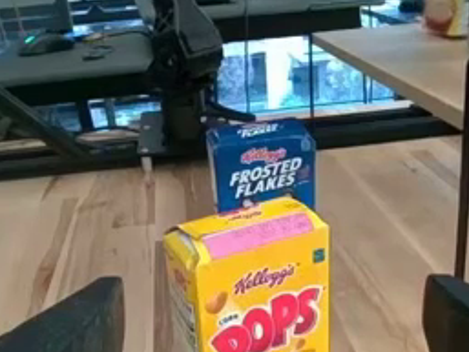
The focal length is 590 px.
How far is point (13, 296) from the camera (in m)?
0.48
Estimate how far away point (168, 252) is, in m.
0.29
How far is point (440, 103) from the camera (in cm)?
38.5
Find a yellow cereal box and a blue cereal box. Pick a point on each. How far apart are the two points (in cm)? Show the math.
Yellow cereal box: at (247, 254), depth ≈ 27.1 cm
Blue cereal box: at (260, 152), depth ≈ 42.3 cm
Difference across the image ≈ 6.0 cm
Depth difference = 42.3 - 27.1 = 15.2 cm
Distance = √(difference across the image² + depth difference²) = √(6.0² + 15.2²) = 16.3 cm
